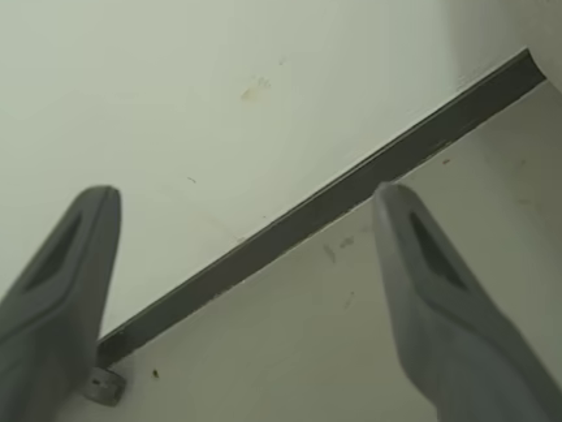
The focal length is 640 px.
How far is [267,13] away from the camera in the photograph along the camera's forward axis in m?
0.581

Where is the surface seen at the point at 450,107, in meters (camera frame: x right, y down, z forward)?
(0.181, -0.111, 0.679)

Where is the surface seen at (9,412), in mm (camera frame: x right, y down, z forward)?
(-31, 23, 73)

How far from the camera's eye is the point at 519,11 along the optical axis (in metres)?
0.436

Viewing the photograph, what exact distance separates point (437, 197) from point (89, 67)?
37.9 centimetres

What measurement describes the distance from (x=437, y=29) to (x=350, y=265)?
270 millimetres

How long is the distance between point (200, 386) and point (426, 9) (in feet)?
1.648

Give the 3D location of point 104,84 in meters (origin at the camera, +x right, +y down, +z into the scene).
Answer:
(-0.170, -0.123, 0.613)

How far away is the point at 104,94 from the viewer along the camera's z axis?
24.45 inches

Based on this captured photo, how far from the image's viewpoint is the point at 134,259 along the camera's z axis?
778 millimetres

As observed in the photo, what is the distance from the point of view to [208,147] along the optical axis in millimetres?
680

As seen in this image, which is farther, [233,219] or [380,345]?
[233,219]

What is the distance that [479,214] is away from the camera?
645mm

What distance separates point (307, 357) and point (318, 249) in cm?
13.3

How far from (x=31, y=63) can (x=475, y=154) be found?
457 mm

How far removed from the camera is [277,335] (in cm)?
74.6

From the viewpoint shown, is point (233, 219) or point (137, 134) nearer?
point (137, 134)

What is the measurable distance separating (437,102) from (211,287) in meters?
0.366

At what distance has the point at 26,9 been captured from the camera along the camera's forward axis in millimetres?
552

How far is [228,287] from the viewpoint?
2.730ft
